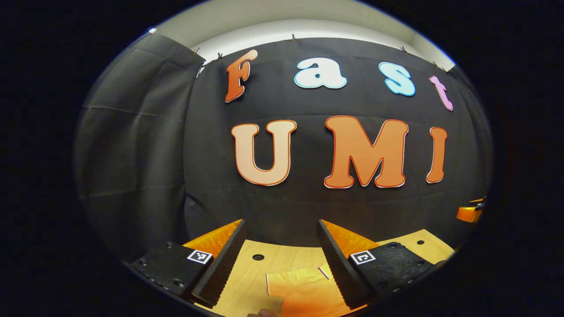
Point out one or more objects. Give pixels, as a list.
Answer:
- shirt [303,288]
- wooden table [251,268]
- black cloth wall [132,154]

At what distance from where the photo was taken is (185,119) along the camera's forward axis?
0.654m

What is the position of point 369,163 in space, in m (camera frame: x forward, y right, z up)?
(0.483, 0.349, -0.008)

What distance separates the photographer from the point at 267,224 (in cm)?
66.8

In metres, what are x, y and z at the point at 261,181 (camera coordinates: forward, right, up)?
(0.649, -0.094, -0.106)

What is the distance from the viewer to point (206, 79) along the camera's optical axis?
0.678 metres

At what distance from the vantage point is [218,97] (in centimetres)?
70.9

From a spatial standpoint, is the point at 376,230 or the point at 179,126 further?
the point at 179,126

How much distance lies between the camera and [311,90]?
0.544m

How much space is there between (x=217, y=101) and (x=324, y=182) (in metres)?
0.773

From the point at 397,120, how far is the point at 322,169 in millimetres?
414

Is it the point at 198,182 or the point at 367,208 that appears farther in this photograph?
the point at 198,182

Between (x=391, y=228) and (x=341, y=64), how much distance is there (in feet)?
3.117

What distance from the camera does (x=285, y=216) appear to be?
634 millimetres

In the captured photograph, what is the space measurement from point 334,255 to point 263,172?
57.5cm

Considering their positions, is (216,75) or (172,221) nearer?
(172,221)

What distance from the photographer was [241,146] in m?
0.673

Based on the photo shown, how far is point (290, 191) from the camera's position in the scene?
61.5 cm
